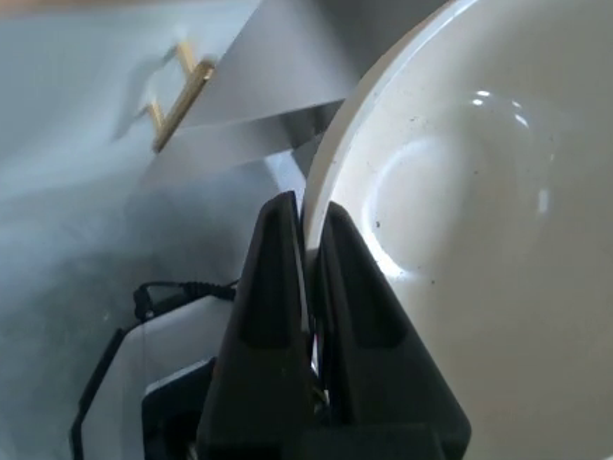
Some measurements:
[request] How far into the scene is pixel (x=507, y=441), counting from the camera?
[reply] 15.8 centimetres.
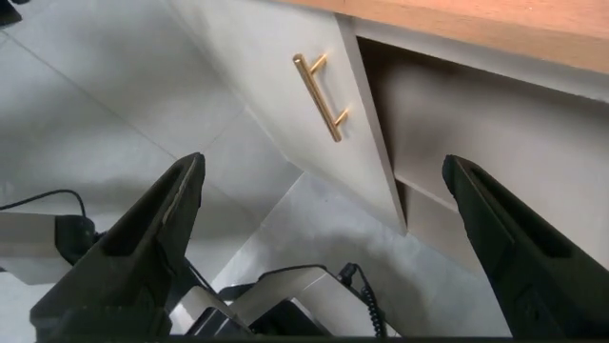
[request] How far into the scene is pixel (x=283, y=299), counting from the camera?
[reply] 83.8 centimetres.
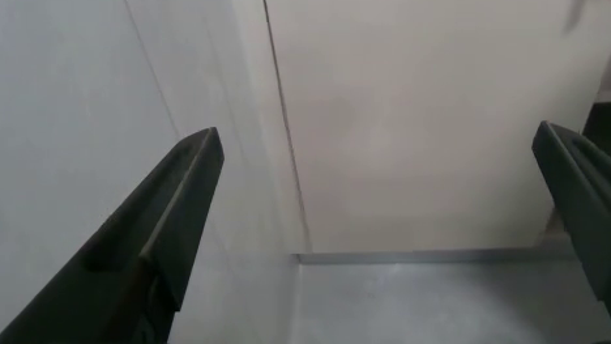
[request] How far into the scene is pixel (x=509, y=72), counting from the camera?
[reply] 47.4 centimetres.
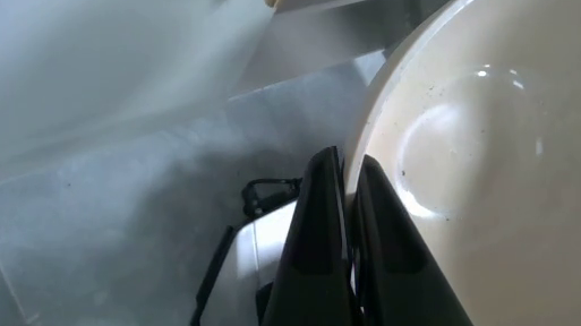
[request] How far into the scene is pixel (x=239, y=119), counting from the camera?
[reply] 76.7 centimetres.
